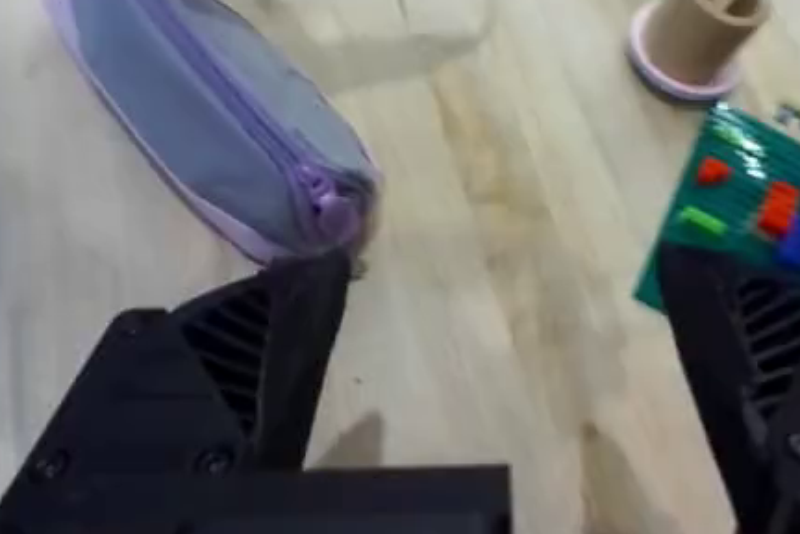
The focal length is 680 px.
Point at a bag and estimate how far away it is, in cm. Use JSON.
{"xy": [202, 119], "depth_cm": 29.4}
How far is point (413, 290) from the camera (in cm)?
35.6
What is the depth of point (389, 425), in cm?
32.3
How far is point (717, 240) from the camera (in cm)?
39.8
